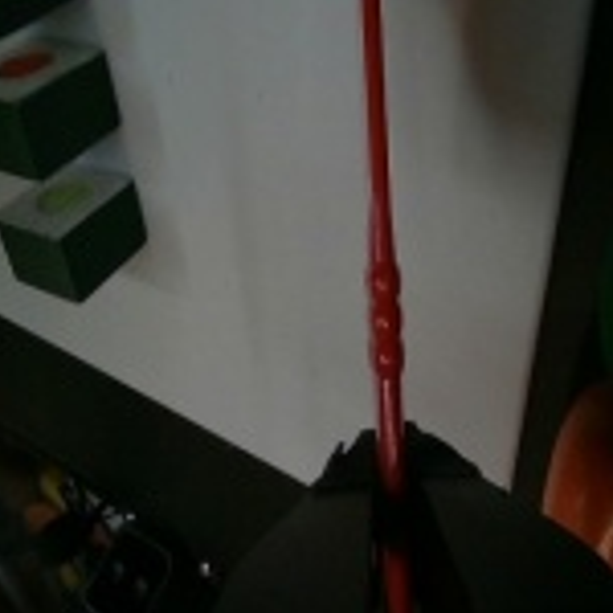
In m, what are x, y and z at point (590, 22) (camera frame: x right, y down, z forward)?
(0.060, -0.045, 0.135)

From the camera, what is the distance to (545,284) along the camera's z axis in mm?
167

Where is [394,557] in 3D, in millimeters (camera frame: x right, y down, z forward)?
(16, 34, 111)

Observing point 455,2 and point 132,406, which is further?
point 132,406

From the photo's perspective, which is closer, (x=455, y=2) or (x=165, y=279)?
(x=455, y=2)

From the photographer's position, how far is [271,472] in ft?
0.951

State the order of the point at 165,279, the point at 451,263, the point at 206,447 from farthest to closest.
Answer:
the point at 206,447 > the point at 165,279 > the point at 451,263

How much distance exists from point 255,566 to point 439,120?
0.107m

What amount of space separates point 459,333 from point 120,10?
13.5cm

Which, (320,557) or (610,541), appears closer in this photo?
(320,557)

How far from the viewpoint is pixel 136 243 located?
253mm

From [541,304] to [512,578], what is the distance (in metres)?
0.101

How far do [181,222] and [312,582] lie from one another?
18.2 cm

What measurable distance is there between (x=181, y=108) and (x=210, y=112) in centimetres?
1.3

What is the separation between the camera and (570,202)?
155 millimetres

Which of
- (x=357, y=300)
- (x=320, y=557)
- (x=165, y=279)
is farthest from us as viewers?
(x=165, y=279)

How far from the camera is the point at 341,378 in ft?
0.763

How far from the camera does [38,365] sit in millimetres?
395

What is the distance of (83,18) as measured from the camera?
23.2 cm

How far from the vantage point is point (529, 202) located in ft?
0.523

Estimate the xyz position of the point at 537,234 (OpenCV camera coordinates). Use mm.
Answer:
(59, -14, 161)

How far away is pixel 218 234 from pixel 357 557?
0.542ft

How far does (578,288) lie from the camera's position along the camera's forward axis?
6.42 inches
